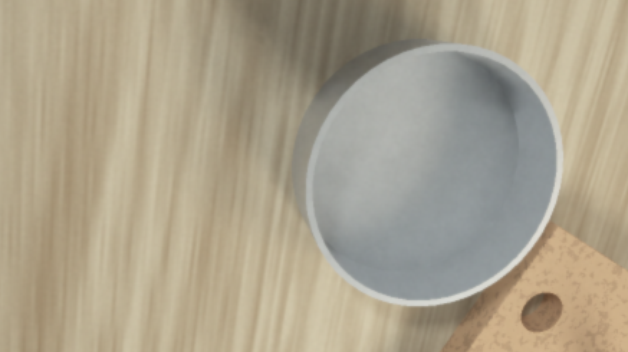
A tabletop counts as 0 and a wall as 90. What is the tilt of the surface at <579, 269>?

0°

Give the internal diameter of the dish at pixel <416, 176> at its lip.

103 mm

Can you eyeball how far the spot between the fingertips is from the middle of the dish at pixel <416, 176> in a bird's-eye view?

66 mm

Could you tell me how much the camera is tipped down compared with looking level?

71°

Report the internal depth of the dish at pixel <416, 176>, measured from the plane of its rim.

32 mm

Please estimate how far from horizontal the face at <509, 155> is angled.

0°

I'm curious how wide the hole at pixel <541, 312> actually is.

22 mm

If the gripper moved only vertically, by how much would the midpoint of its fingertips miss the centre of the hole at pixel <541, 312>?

146 mm

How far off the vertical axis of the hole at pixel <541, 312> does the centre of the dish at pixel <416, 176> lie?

97 mm

